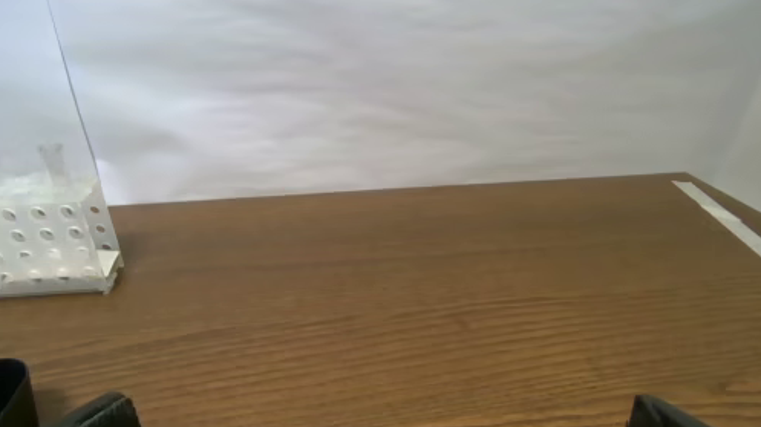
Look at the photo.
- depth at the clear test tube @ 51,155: 17.0 inches
